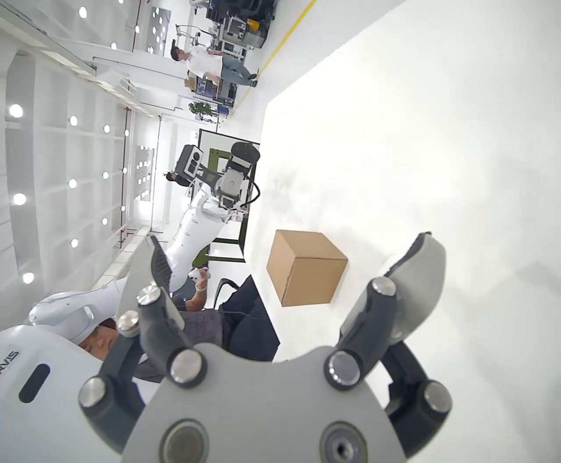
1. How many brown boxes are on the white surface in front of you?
Just one.
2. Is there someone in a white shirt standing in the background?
Yes, someone in a white shirt is standing in the background.
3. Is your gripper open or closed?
It's open.
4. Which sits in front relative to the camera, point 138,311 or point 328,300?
Point 138,311
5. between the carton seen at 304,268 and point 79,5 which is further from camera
Point 79,5
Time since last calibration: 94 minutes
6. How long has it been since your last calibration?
It has been 94 minutes since my last calibration.
